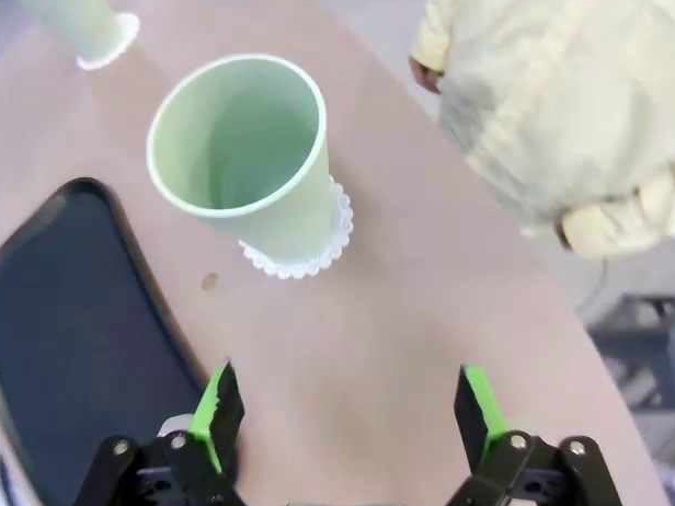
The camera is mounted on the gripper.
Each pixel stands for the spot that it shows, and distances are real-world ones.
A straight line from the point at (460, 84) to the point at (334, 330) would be 38.2 cm long.
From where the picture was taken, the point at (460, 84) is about 48.9 cm away.
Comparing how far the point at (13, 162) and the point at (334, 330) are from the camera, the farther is the point at (13, 162).
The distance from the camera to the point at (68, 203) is 34.5 cm.
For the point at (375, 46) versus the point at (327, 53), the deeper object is the point at (375, 46).
